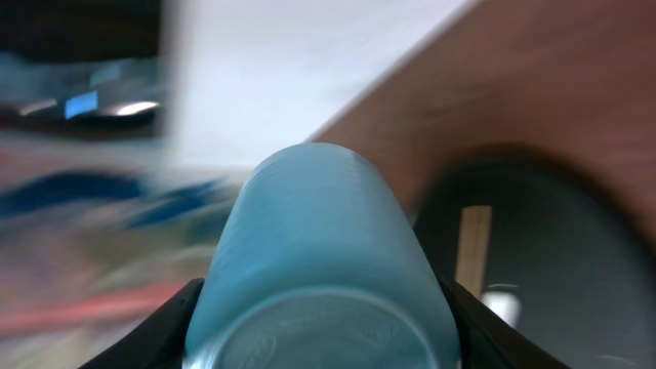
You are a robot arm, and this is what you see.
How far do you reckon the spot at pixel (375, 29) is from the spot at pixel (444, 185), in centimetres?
~26.0 centimetres.
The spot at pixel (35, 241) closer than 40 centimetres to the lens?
Nope.
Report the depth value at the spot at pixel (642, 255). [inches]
~11.6 inches.
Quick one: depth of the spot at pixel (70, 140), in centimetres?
~93.3 centimetres.
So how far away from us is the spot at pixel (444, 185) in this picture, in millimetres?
~493 millimetres.
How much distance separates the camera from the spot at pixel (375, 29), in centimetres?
~51.0 centimetres.
